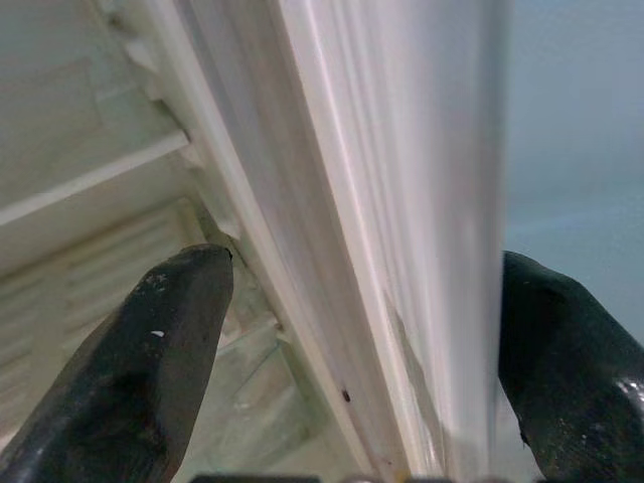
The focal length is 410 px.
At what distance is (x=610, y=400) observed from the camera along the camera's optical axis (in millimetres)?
57

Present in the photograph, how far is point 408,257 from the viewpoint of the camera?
0.070 meters

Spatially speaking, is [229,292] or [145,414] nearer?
[145,414]

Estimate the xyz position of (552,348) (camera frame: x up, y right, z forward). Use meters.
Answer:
(-0.017, 0.037, 0.067)

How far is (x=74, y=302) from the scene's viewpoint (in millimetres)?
432

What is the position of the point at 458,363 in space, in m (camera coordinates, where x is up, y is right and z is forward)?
(-0.022, 0.024, 0.074)

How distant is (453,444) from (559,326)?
3.5 centimetres

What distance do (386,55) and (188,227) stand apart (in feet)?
1.404

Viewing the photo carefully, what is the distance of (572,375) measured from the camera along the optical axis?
0.064 meters

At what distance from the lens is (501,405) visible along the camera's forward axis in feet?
0.278

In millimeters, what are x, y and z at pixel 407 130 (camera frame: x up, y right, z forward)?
(17, 12, 60)

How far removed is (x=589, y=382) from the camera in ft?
0.198

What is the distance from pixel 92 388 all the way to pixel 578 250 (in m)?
0.160

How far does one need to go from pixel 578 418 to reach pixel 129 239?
48.3cm

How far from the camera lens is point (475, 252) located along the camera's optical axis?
6.8 centimetres

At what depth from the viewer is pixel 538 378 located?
7.0 centimetres

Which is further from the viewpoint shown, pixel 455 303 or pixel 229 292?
pixel 229 292

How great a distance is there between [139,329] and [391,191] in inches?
1.82

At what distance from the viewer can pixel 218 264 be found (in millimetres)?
92
